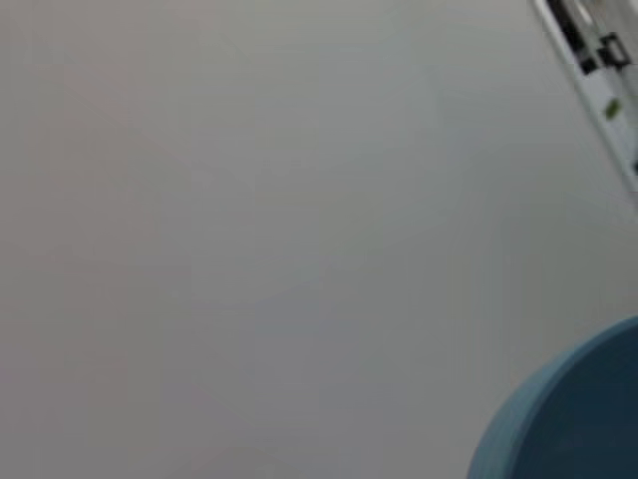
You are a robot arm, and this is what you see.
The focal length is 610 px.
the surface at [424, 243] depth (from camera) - 63.8 cm.
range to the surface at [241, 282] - 51.8 cm.
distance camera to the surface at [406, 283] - 60.6 cm.
